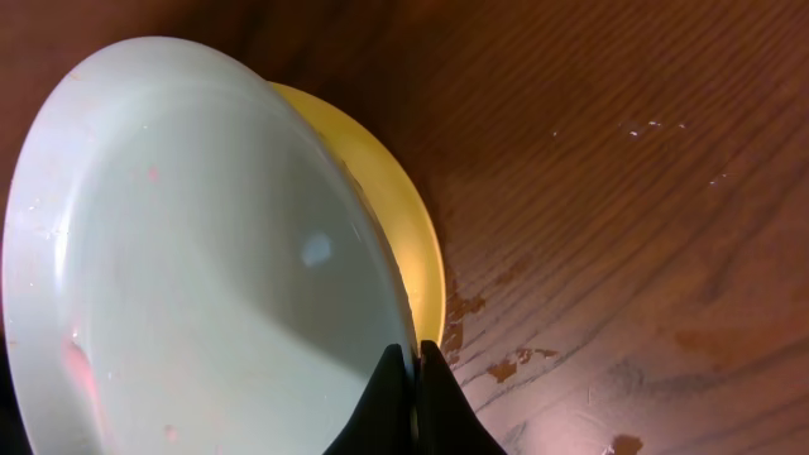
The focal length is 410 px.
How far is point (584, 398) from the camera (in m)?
0.19
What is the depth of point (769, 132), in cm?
17.3
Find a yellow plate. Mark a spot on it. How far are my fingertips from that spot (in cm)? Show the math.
Where the fingertips would meet: pixel (399, 376), depth ≈ 9.5 cm
Yellow plate: pixel (398, 221), depth ≈ 18.2 cm
Ahead = object depth - fingertip depth = 18.2 - 9.5 = 8.7 cm
Right of the fingertips ≈ -0.1 cm
Down from the fingertips ≈ -3.7 cm
Total distance = √(ahead² + right² + down²) = √(8.7² + (-0.1)² + (-3.7)²) = 9.5 cm
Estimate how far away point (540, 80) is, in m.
0.18
